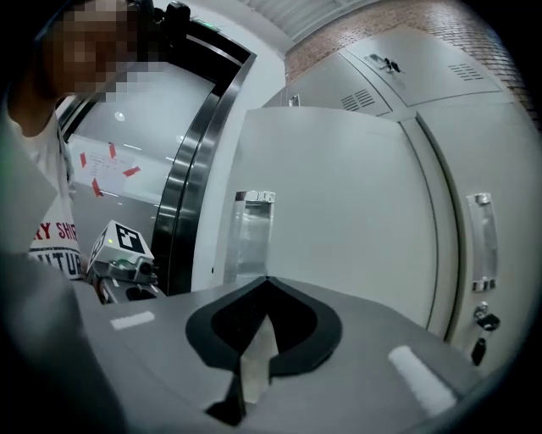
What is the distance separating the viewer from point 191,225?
0.447 metres

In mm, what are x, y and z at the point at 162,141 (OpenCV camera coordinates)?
(-618, -423, 532)

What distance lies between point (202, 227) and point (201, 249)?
9.0 centimetres

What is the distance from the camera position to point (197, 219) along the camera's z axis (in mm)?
465

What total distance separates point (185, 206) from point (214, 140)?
1.137 ft

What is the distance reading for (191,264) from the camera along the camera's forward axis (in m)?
0.427

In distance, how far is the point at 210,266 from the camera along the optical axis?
483mm

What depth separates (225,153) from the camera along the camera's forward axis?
1.938ft

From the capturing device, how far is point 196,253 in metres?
0.455

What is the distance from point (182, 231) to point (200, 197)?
15.1cm

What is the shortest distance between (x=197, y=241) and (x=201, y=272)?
128 mm

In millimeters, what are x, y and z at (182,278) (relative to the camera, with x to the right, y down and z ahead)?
(-334, 236, 396)

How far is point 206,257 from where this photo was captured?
1.573 feet

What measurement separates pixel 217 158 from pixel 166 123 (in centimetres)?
48.1

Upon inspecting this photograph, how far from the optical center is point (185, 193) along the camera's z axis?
17.47 inches

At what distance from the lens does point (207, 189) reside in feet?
1.696

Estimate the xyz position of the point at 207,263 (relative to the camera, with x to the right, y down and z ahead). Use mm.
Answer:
(-261, 196, 479)
